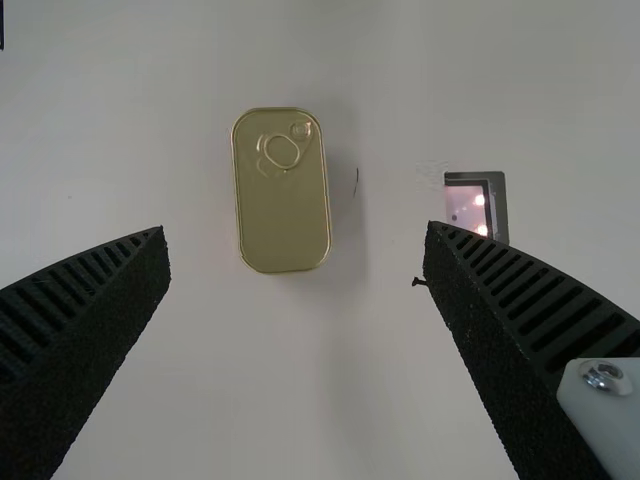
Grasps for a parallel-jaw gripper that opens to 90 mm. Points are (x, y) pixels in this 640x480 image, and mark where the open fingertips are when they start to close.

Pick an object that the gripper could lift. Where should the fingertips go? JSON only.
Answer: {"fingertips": [[220, 202], [336, 193]]}

